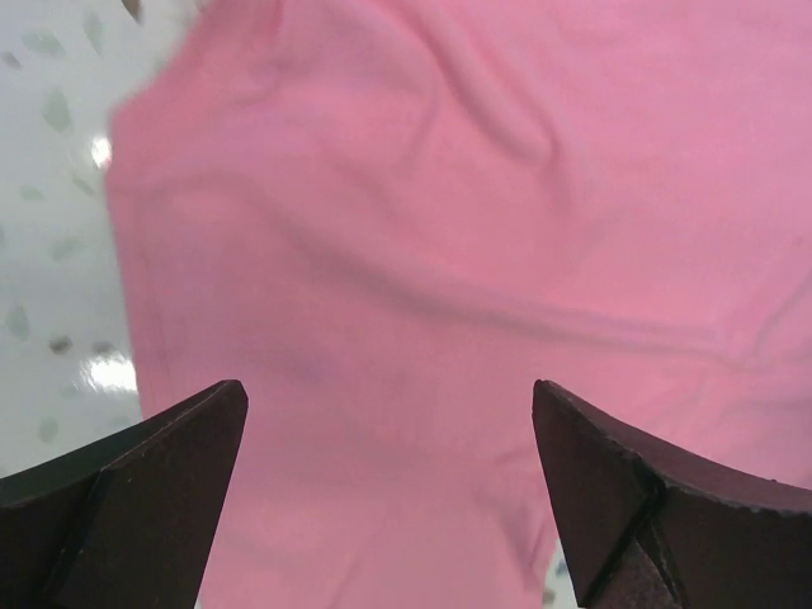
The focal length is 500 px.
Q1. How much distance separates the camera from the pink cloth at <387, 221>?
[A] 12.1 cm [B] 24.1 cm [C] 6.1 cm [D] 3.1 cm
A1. B

